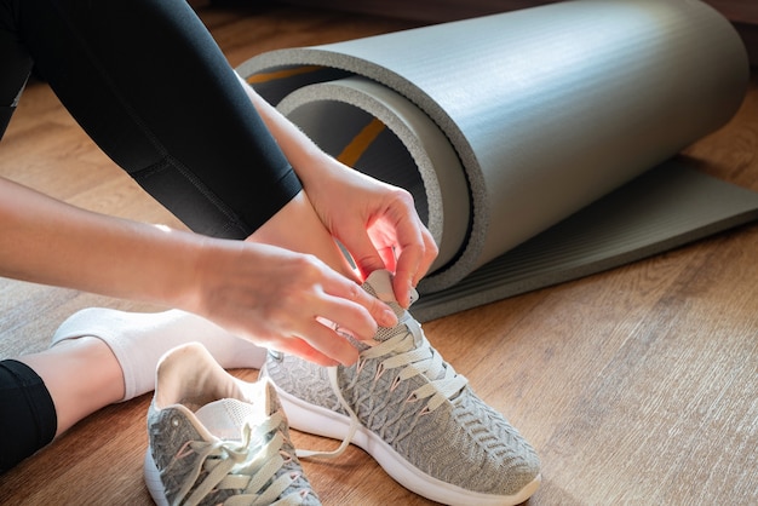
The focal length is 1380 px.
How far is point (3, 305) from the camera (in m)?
1.42
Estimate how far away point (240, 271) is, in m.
1.01
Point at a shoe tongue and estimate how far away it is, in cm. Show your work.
Location: (388, 297)
Endpoints: (379, 270), (395, 334)
Span in the image = sqrt((395 - 379)^2 + (334 - 270)^2) = 66 px
Physical span: about 5.4 cm
Distance = focal length * physical span / span in the image = 1380 * 5.4 / 66 = 112.9 cm
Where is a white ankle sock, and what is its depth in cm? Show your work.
Location: (156, 341)
Endpoints: (57, 332), (265, 351)
Span in the image = sqrt((265 - 57)^2 + (351 - 332)^2) = 209 px
Physical span: about 19.1 cm
Distance = focal length * physical span / span in the image = 1380 * 19.1 / 209 = 126.1 cm
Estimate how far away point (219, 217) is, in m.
1.12
